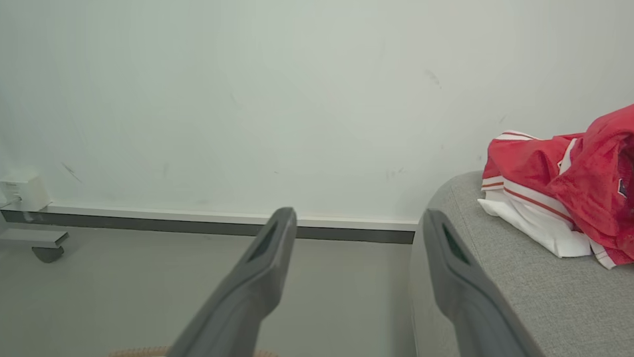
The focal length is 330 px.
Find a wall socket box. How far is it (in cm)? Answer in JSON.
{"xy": [22, 187], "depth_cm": 80.5}
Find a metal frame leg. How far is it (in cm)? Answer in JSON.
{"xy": [37, 239], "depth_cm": 74.1}
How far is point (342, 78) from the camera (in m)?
0.68
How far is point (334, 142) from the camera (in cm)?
74.9
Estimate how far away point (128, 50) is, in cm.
67.1
